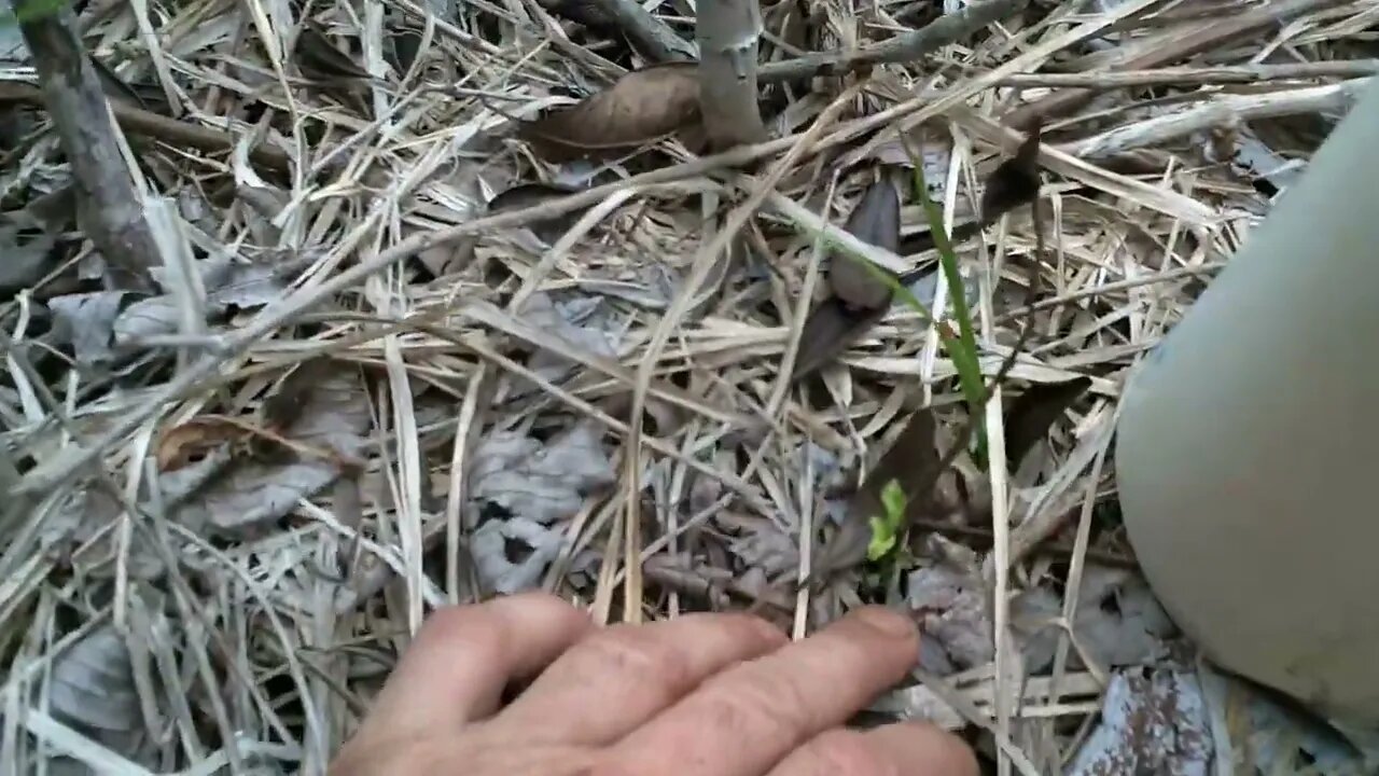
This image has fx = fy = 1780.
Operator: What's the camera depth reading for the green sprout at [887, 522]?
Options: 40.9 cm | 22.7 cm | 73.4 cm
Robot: 40.9 cm
